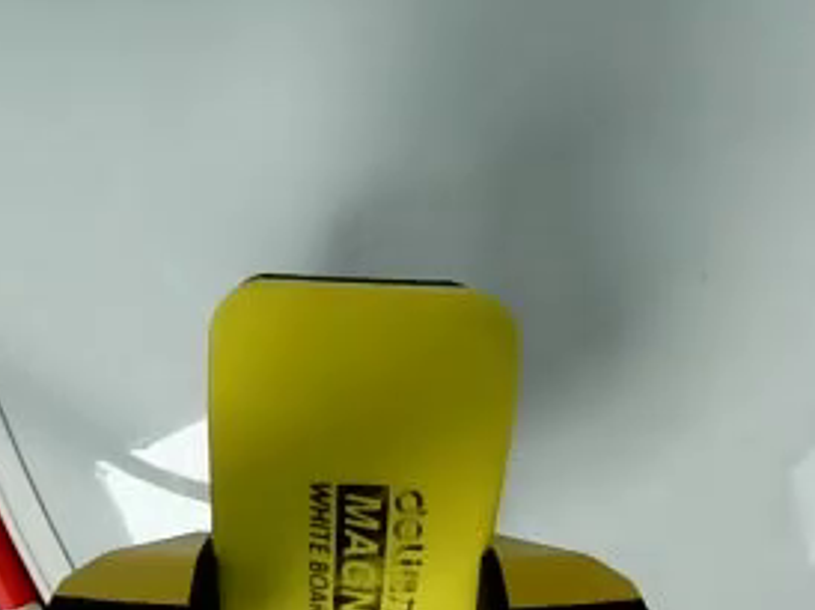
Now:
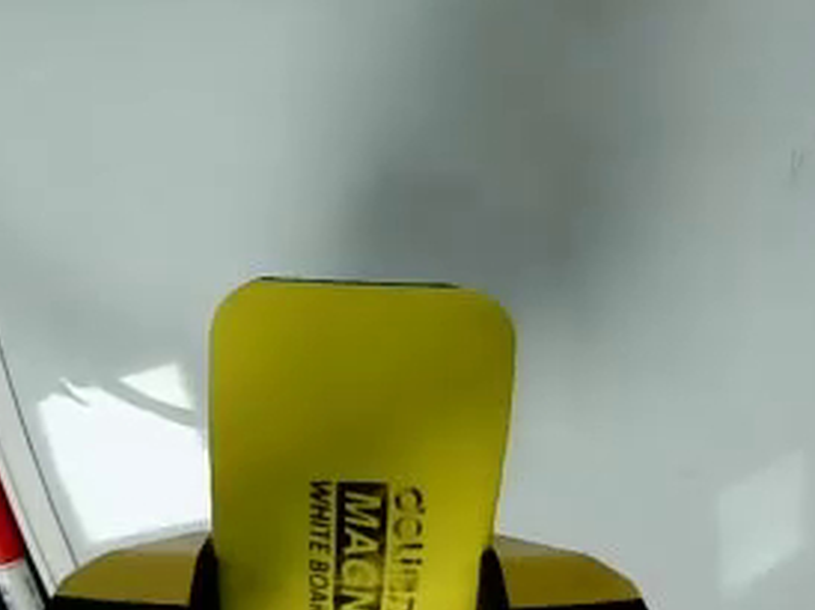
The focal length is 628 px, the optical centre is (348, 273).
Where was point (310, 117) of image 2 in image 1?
[288, 82]
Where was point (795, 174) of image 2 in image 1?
out of view
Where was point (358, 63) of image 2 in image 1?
[333, 20]
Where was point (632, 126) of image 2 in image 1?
[643, 51]
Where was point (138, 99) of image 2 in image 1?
[104, 90]
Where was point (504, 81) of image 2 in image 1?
[495, 19]
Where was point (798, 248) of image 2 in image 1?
out of view
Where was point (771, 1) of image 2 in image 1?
out of view
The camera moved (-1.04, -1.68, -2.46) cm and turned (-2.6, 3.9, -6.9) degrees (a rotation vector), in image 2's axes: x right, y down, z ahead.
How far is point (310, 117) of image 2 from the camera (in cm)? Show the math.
Match in image 1: (288, 82)
Lens distortion: small
With the camera's turn undone = (288, 82) rotated by (2.6, -3.9, 6.9) degrees = (269, 40)
Disparity in y = 40 - 117 = -77 px
Pixels from centre = 40 - 273 = -233 px
Depth = (focal length × move down - pixels from centre × move ahead) / disparity = (628 × (-1.68) - (-233) × (-2.46)) / (-77) = (-1055.04 - 573.18) / (-77) = -1628.22 / (-77) = 21.1 cm
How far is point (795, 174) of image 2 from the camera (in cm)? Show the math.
Match in image 1: out of view, so can't triangulate
Depth by eye ≈ 22.3 cm
